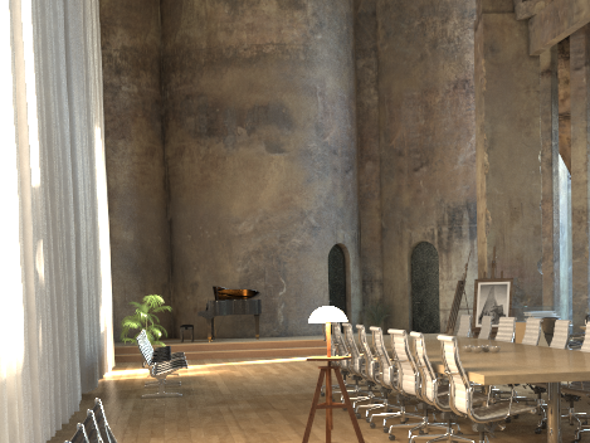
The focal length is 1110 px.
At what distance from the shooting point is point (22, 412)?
8.17 metres

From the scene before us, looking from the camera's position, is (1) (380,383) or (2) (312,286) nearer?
(1) (380,383)

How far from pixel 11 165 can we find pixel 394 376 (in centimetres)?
487

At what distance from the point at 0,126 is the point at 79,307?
765 centimetres

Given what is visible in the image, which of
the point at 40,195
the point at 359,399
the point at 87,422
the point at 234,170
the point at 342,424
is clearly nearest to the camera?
the point at 87,422

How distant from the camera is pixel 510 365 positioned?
8.53 meters

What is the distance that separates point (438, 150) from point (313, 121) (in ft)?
10.6

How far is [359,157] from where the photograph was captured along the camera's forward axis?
2960cm

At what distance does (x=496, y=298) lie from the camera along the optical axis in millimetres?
19478

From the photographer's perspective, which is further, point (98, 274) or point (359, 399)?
point (98, 274)

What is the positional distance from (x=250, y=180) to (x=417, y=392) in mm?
17996

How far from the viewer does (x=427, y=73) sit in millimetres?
28473

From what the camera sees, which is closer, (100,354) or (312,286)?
(100,354)

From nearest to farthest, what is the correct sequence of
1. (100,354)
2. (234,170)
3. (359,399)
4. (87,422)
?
(87,422) < (359,399) < (100,354) < (234,170)

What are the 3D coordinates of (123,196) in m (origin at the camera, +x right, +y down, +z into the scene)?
(-4.17, -0.57, 27.32)

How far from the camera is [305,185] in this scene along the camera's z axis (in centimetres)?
2755

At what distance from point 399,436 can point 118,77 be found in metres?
18.8

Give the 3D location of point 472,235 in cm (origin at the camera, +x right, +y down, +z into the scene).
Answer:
(442, 38, 2787)

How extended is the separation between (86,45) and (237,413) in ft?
25.8

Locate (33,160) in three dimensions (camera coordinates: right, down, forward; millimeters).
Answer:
(-2333, -531, 10031)

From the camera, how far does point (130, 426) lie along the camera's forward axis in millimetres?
11796

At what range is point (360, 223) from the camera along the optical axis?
29.4 m

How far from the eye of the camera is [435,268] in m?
28.3
